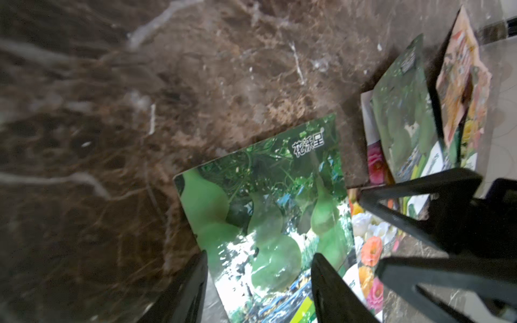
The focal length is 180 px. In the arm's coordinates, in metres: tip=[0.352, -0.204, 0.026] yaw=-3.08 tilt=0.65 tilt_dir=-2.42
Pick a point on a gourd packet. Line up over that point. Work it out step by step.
Gourd packet: pixel (260, 201)
Spot straight below the gripper: (243, 248)
Gap right in the image ≈ 0.010 m
Gap up in the image ≈ 0.025 m
Image right, in the arm's axes = (cos(yaw), sin(yaw)) = (cos(-3.08), sin(-3.08)) = (-0.998, -0.062)
Image up, in the arm's axes = (-sin(yaw), cos(yaw)) = (0.062, -0.998)
Move = gap right * image right + gap up * image up = 0.010 * (-0.998, -0.062) + 0.025 * (0.062, -0.998) = (-0.008, -0.026) m
New position = tip + move = (0.352, -0.204) + (-0.008, -0.026) = (0.344, -0.230) m
Distance to move = sqrt((-0.008)^2 + (-0.026)^2) = 0.027 m
Lined up to begin with (within 0.02 m)? 0.027 >= 0.02, so no
